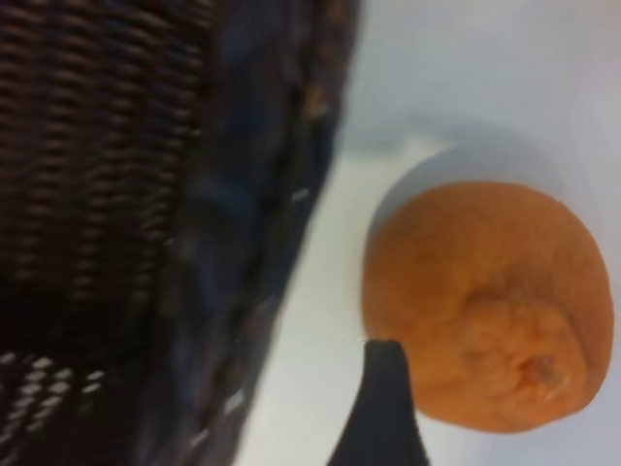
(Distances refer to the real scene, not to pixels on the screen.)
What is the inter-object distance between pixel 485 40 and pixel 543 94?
28mm

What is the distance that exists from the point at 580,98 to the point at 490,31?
40 millimetres

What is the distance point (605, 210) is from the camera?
0.183m

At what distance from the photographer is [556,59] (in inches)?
6.94

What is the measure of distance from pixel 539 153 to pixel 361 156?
0.063 m

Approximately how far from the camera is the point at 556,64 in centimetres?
17.6

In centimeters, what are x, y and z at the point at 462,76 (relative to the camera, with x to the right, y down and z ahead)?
(5.2, -5.2, 17.7)

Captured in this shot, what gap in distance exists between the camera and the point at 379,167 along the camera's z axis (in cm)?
18.0

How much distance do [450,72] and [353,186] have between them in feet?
0.172

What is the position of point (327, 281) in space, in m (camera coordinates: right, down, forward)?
(0.005, 0.022, 0.185)

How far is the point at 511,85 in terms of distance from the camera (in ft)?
0.579

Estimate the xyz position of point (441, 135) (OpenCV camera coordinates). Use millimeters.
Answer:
(46, -31, 179)

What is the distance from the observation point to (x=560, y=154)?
0.180m

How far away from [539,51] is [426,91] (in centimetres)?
4.1

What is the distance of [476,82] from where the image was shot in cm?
17.7

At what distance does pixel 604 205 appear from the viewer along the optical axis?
0.598 feet

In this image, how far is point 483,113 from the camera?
0.178 metres
